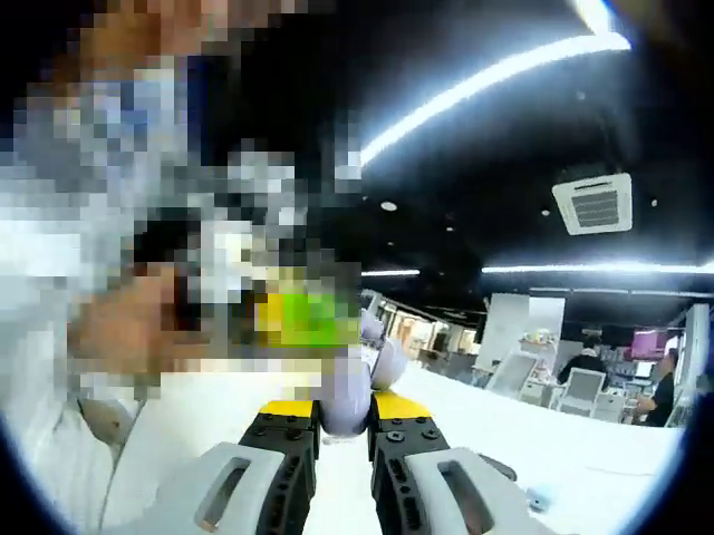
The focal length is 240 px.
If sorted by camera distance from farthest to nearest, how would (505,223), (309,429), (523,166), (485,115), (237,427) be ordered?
(505,223) > (523,166) > (485,115) > (237,427) > (309,429)

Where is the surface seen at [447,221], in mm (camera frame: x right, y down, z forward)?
(1401, -851, 3017)

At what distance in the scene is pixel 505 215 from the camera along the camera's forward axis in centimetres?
237.9

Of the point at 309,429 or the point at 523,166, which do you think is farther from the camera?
the point at 523,166

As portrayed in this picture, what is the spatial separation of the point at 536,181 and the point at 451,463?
8.694 feet

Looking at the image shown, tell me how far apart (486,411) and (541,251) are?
10.783ft

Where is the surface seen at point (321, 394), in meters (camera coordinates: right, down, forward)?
(-0.011, 0.047, 0.091)

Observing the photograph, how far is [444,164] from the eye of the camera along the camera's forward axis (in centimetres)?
210.7

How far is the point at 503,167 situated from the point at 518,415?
2.21 m

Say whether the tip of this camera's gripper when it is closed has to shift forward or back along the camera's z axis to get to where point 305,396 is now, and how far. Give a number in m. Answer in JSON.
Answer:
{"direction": "back", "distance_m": 0.035}

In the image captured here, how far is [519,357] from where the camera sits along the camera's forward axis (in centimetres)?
118.8

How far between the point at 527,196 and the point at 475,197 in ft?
2.13

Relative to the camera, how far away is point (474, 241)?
321.0 centimetres

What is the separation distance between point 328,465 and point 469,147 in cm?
243.4

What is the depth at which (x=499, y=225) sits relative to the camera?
2.62m

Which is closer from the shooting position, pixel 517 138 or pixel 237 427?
pixel 237 427

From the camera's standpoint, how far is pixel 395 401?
92 mm

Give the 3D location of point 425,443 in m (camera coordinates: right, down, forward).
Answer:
(0.026, 0.053, 0.062)

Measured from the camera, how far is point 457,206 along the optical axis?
265.8 cm

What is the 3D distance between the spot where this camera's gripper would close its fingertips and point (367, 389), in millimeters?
36

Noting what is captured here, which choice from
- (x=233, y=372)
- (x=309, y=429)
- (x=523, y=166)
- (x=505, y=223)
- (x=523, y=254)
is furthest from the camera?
(x=523, y=254)

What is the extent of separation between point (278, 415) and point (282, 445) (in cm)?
1.9

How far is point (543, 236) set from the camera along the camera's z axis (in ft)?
7.52

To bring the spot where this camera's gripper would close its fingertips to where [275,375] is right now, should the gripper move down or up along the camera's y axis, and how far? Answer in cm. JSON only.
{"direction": "down", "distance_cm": 14.4}

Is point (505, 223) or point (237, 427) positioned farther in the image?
point (505, 223)

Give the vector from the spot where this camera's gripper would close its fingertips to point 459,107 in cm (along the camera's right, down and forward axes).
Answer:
(89.8, -148.4, 124.6)

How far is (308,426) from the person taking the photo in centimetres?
7.4
